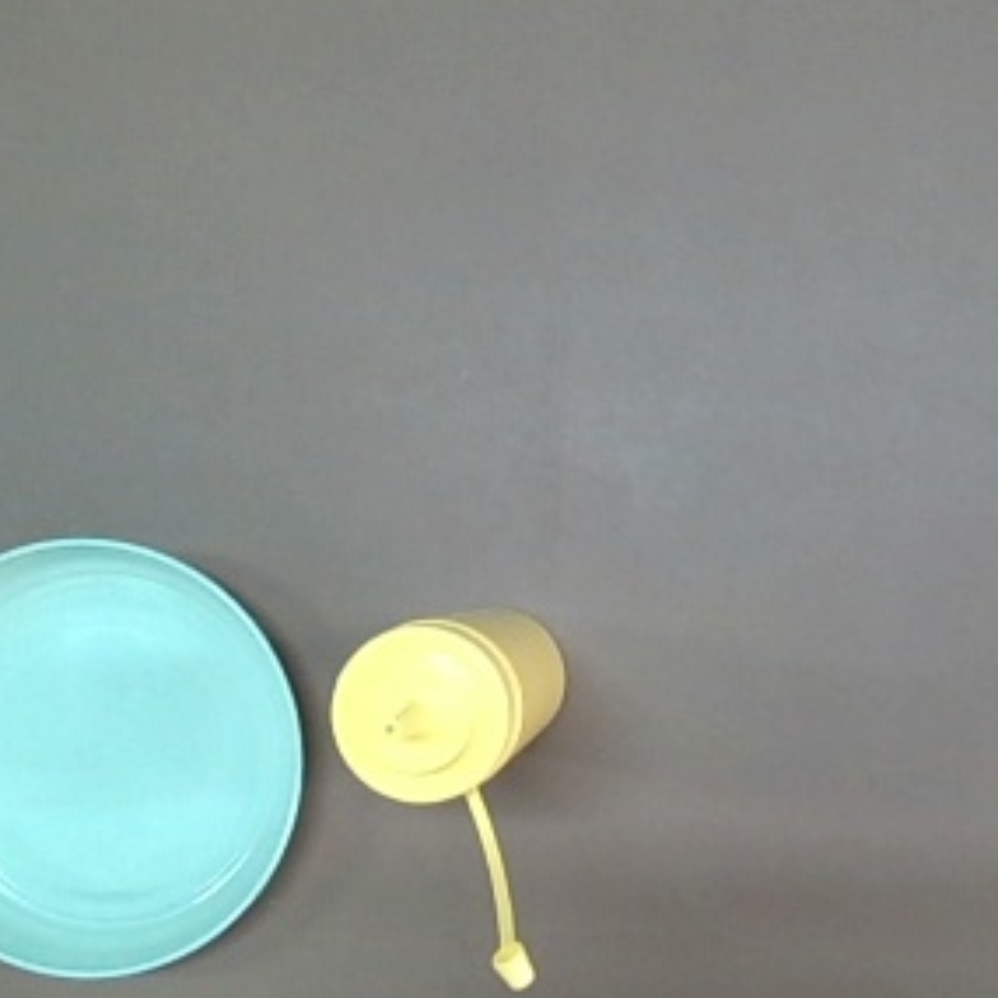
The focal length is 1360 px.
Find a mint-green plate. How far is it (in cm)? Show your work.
Location: (85, 723)
Endpoints: (85, 541), (85, 975)
Size in the image = 975 − 541 = 434 px
Actual size ≈ 19.7 cm
Depth = focal length × actual size ÷ size in the image = 1360 × 19.7 ÷ 434 = 61.7 cm
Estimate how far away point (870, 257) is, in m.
0.621
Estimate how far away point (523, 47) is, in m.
0.622
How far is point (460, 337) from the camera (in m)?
0.624
